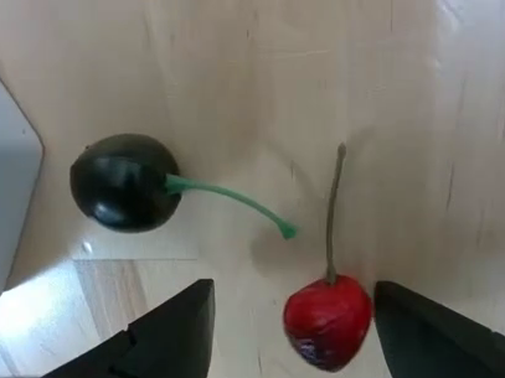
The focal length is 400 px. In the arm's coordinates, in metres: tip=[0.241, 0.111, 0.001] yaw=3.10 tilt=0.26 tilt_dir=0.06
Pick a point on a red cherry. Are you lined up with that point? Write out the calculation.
Red cherry: pixel (330, 325)
Going straight down, the gripper lands at: (297, 297)
Offset right in the image: about 0.009 m
Offset up in the image: about -0.004 m
Image right, in the arm's axes = (cos(yaw), sin(yaw)) = (cos(3.10), sin(3.10)) = (-0.999, 0.042)
Image up, in the arm's axes = (-sin(yaw), cos(yaw)) = (-0.042, -0.999)
Move = offset right * image right + offset up * image up = 0.009 * (-0.999, 0.042) + (-0.004) * (-0.042, -0.999) = (-0.009, 0.004) m
Target = tip + move = (0.241, 0.111) + (-0.009, 0.004) = (0.232, 0.115) m
Length of the move = sqrt((-0.009)^2 + 0.004^2) = 0.010 m
Lined up (within 0.02 m)? 0.010 < 0.02, so yes
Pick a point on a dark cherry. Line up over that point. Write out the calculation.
Dark cherry: pixel (123, 184)
Going straight down, the gripper lands at: (297, 297)
Offset right in the image: about -0.041 m
Offset up in the image: about 0.032 m
Image right, in the arm's axes = (cos(yaw), sin(yaw)) = (cos(3.10), sin(3.10)) = (-0.999, 0.042)
Image up, in the arm's axes = (-sin(yaw), cos(yaw)) = (-0.042, -0.999)
Move = offset right * image right + offset up * image up = -0.041 * (-0.999, 0.042) + 0.032 * (-0.042, -0.999) = (0.040, -0.034) m
Target = tip + move = (0.241, 0.111) + (0.040, -0.034) = (0.281, 0.077) m
Length of the move = sqrt(0.040^2 + (-0.034)^2) = 0.052 m
Lined up before moving (within 0.02 m)? 0.052 >= 0.02, so no
